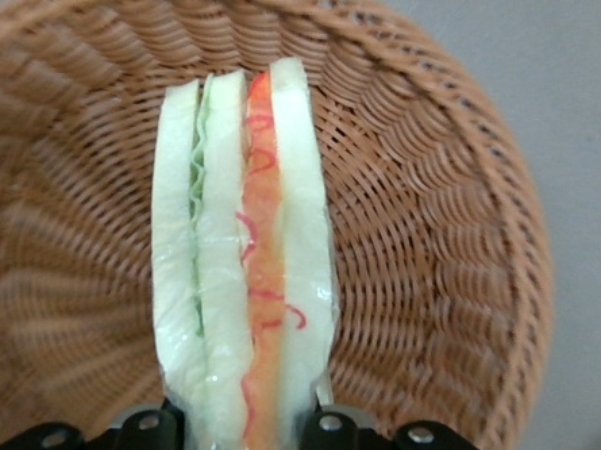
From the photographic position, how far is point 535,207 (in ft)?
0.686

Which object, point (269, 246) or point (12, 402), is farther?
point (12, 402)

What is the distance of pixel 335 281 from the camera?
0.143 metres

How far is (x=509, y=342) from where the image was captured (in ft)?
0.738

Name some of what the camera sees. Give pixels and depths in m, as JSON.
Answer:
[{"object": "sandwich", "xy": [245, 288], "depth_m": 0.134}, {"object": "basket", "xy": [434, 220], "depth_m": 0.250}]

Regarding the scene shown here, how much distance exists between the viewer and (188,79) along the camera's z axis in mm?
239

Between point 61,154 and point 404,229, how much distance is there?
0.168 m

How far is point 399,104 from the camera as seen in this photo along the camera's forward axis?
0.217 m

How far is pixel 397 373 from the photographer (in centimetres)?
27.0

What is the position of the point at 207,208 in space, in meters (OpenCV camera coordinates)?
(-0.025, -0.004, 0.141)

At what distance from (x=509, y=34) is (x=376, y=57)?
0.313ft

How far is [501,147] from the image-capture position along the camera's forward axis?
0.203 meters

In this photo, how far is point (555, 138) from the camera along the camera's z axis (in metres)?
0.263

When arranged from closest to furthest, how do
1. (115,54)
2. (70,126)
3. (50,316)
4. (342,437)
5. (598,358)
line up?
(342,437) → (115,54) → (70,126) → (50,316) → (598,358)

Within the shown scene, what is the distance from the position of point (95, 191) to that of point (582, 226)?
24.7cm

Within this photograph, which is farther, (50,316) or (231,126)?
(50,316)

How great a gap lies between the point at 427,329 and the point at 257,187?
15.7cm

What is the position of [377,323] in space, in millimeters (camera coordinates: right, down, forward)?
(38, 49, 263)
